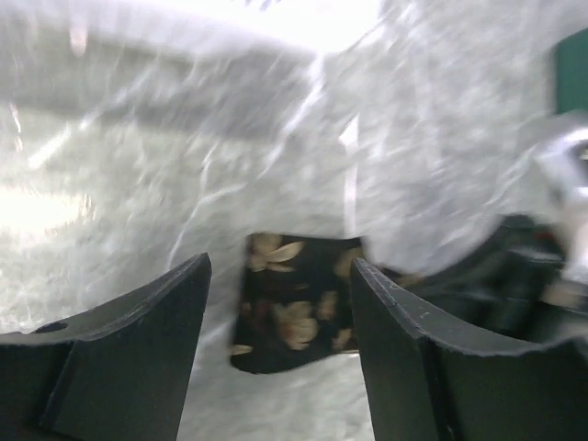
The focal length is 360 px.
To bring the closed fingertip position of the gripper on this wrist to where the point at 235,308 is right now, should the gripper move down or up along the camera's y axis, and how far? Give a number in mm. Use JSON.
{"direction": "down", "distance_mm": 34}

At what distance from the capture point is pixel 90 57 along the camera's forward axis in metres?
0.185

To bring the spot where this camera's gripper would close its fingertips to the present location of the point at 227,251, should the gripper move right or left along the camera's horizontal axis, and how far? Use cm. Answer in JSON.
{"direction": "left", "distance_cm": 3.4}

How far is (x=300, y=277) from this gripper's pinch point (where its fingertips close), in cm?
7.6

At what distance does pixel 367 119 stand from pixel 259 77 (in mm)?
92

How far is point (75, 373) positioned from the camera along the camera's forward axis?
61 mm

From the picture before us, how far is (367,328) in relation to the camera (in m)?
0.118

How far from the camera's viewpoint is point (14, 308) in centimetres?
16.5

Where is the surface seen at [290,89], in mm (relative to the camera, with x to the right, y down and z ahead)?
(-1, -90, 243)

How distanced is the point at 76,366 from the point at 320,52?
25.0cm

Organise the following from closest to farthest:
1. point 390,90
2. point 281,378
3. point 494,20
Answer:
1. point 281,378
2. point 390,90
3. point 494,20

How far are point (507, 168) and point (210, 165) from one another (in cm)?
31.3

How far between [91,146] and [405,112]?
0.234 metres

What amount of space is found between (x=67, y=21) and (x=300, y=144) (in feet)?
0.475

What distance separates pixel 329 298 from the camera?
232 millimetres

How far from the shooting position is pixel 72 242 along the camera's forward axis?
7.00 inches

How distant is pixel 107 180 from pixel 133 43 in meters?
0.077

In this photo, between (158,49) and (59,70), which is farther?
(158,49)

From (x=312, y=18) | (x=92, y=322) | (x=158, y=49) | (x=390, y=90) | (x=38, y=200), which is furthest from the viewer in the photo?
(x=390, y=90)

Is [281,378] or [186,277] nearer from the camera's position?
[186,277]

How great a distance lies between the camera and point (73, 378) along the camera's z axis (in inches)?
2.37

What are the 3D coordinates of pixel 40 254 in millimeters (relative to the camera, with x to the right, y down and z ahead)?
(-121, 15, 171)

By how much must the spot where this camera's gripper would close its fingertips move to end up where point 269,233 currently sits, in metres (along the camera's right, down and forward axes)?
(-0.008, -0.011, 0.075)

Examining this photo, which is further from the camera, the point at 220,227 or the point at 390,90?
the point at 390,90

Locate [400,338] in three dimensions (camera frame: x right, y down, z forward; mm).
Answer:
(24, 26, 82)

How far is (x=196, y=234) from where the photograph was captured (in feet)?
0.684

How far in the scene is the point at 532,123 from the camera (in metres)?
0.397
